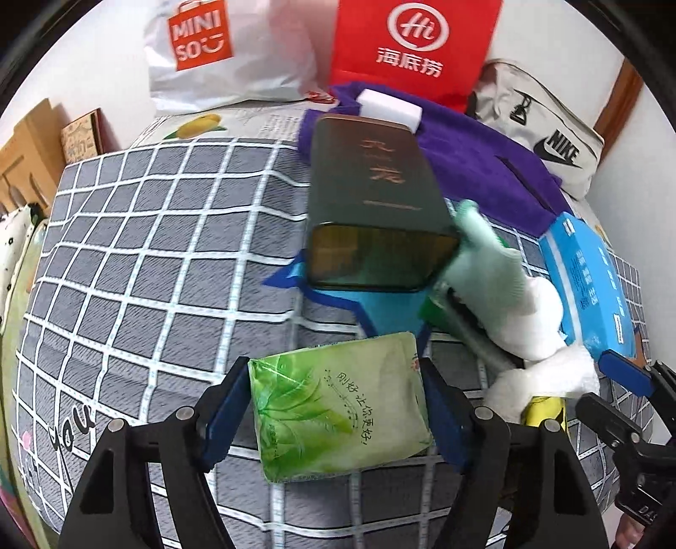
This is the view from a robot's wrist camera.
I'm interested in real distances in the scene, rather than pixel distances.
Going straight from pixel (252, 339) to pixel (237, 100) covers 0.324 metres.
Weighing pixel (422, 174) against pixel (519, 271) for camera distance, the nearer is pixel (519, 271).
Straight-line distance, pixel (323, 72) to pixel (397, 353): 0.423 metres.
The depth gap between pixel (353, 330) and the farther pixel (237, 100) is 0.110 metres.
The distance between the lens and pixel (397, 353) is 0.107 metres.
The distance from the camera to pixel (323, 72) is 0.299 metres.
